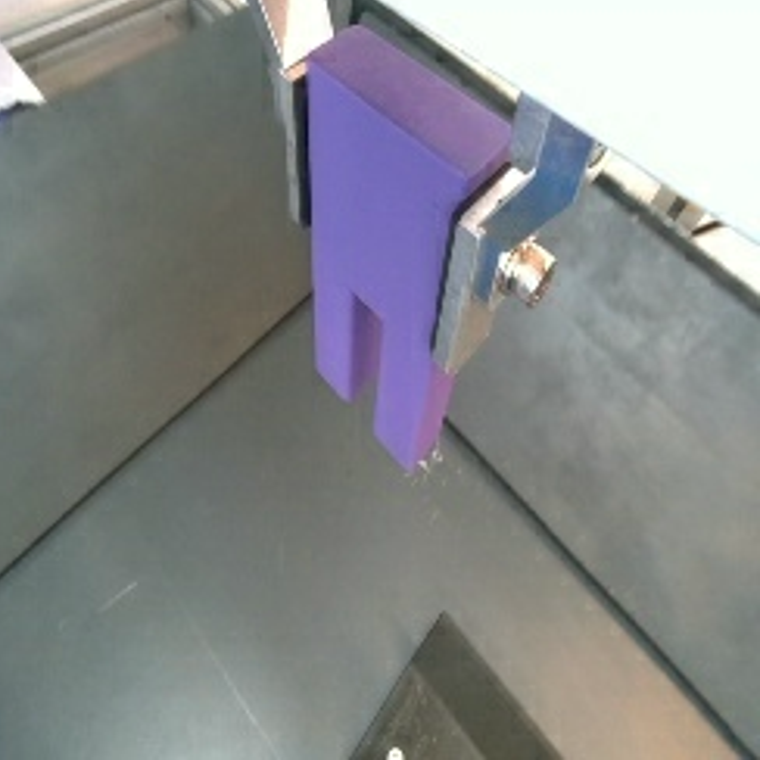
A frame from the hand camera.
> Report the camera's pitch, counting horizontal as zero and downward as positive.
55°
